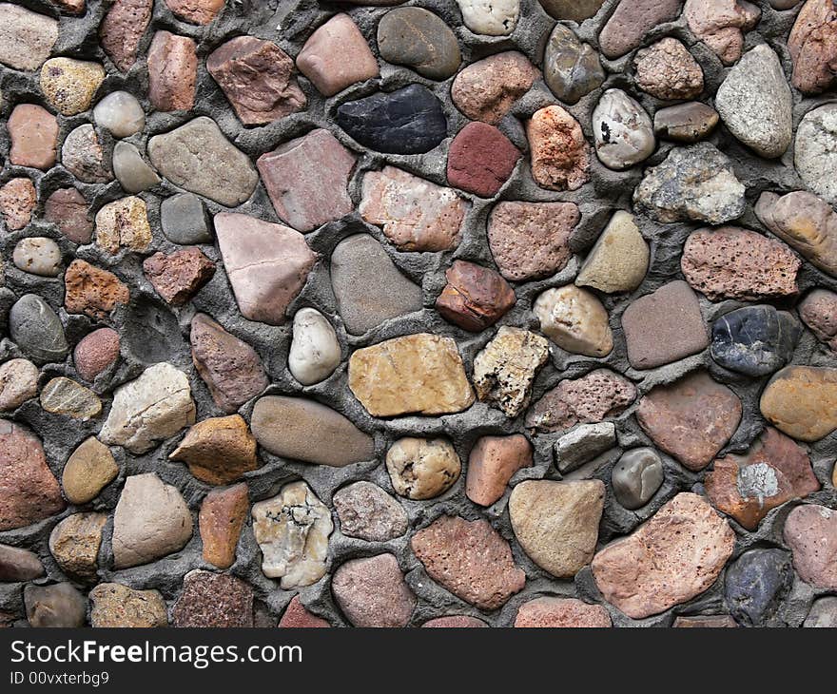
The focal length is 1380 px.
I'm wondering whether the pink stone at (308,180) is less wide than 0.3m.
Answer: yes
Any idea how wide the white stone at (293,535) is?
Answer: 0.08m
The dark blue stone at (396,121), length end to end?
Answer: 0.12m
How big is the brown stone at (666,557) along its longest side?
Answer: 0.16m
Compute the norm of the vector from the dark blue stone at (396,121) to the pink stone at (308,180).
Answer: 0.12m
